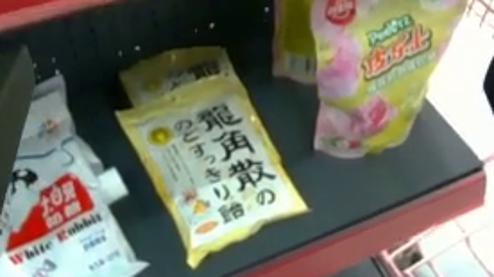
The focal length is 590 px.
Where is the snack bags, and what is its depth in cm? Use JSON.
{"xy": [212, 176], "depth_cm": 59.4}
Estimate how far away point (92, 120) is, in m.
0.668
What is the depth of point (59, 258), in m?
0.533
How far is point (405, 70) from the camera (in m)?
0.584
